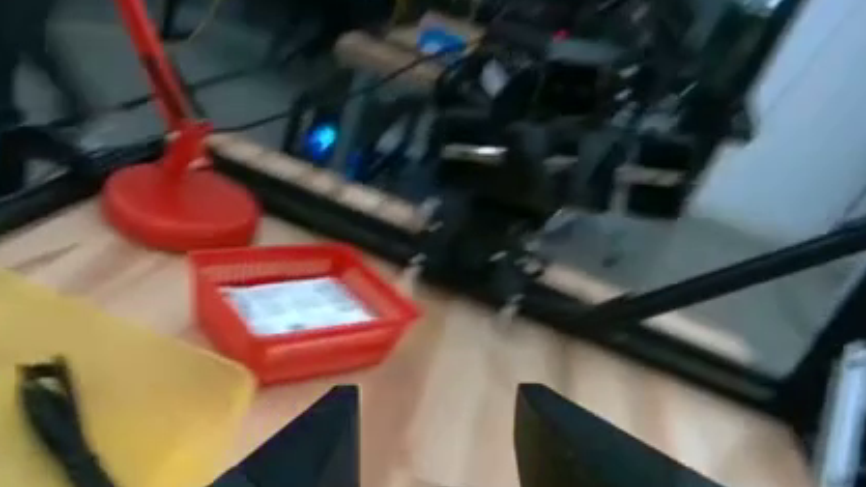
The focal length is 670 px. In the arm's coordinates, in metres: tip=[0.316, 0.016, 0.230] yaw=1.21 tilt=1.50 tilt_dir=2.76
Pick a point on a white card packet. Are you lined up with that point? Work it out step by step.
White card packet: pixel (293, 307)
Where the gripper would land if lowered straight down: below the picture
Gap right in the picture ≈ -0.024 m
Gap up in the picture ≈ 0.373 m
Picture right, in the arm's axes = (cos(yaw), sin(yaw)) = (cos(1.21), sin(1.21)) = (0.353, 0.936)
Picture up, in the arm's axes = (-sin(yaw), cos(yaw)) = (-0.936, 0.353)
Move = gap right * picture right + gap up * picture up = -0.024 * (0.353, 0.936) + 0.373 * (-0.936, 0.353) = (-0.358, 0.109) m
Goal = tip + move = (0.316, 0.016) + (-0.358, 0.109) = (-0.042, 0.125) m
Length of the move = sqrt((-0.358)^2 + 0.109^2) = 0.374 m
Lined up (within 0.02 m)? 0.374 >= 0.02, so no
